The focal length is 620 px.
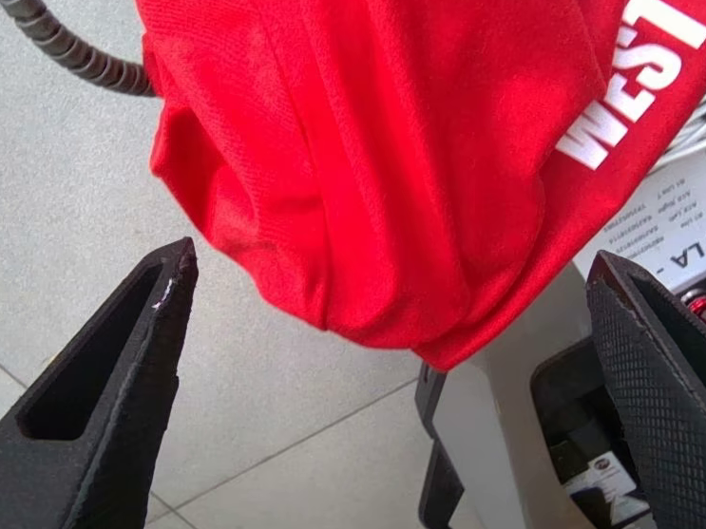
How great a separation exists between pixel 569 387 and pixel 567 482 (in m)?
0.109

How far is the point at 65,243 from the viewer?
71.0 cm

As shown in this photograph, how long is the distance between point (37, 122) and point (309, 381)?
0.445 meters

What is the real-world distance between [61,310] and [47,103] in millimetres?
254

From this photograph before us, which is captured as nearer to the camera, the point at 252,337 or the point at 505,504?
the point at 505,504

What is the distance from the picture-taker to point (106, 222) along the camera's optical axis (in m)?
0.700

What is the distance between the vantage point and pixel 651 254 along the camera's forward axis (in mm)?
446

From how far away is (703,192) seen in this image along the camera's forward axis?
42.7cm

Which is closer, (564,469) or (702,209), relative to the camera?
(702,209)

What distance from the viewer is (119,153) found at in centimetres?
66.6

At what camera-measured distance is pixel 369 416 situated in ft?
2.774

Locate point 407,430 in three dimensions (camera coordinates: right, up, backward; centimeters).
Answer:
(7.5, -23.4, -86.1)

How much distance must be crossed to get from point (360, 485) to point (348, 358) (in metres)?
0.243

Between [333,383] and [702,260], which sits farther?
[333,383]

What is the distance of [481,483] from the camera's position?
0.579 meters

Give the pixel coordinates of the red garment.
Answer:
[396, 132]

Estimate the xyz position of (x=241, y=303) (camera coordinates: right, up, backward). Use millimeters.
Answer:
(-138, -48, -754)

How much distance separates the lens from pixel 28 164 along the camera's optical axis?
0.665m
